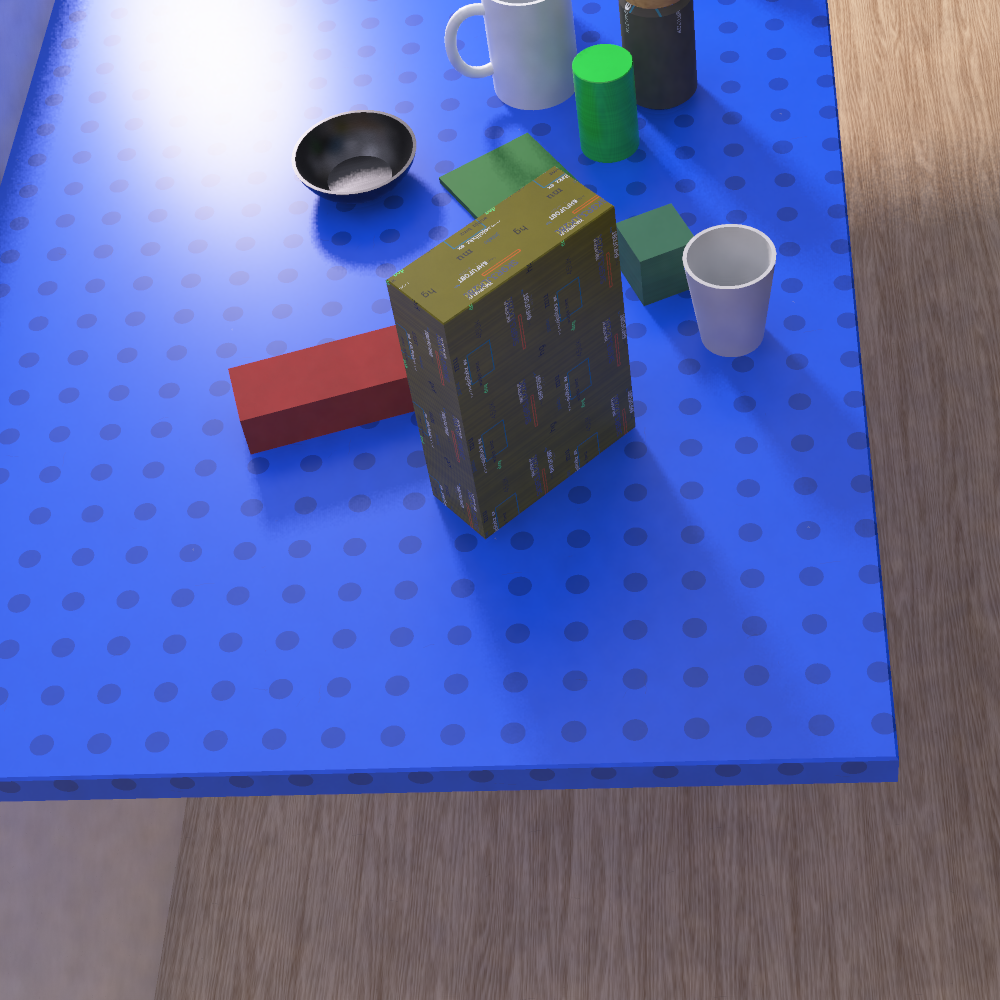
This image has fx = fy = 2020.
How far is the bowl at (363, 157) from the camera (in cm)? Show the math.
Physical size ≈ 10.2 cm
Edge pixels: (292, 157), (414, 157)
Size in pixels = 414 − 292 = 122 px
Distance from the camera = focal length × physical size ÷ size in pixels = 2020 × 10.2 ÷ 122 = 168.9 cm
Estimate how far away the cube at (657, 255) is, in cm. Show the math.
Physical size ≈ 6.7 cm
Edge pixels: (642, 213), (672, 295)
Size in pixels = √((672 − 642)² + (295 − 213)²) = 87 px
Distance from the camera = focal length × physical size ÷ size in pixels = 2020 × 6.7 ÷ 87 = 155.6 cm
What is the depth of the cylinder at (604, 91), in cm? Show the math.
Physical size ≈ 9.7 cm
Edge pixels: (601, 44), (610, 162)
Size in pixels = √((610 − 601)² + (162 − 44)²) = 118 px
Distance from the camera = focal length × physical size ÷ size in pixels = 2020 × 9.7 ÷ 118 = 166.1 cm
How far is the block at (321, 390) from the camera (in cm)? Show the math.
Physical size ≈ 6.7 cm
Edge pixels: (310, 347), (333, 432)
Size in pixels = √((333 − 310)² + (432 − 347)²) = 88 px
Distance from the camera = focal length × physical size ÷ size in pixels = 2020 × 6.7 ÷ 88 = 153.8 cm
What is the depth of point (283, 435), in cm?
150.8
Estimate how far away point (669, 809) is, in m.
2.173
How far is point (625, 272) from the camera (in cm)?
158.1
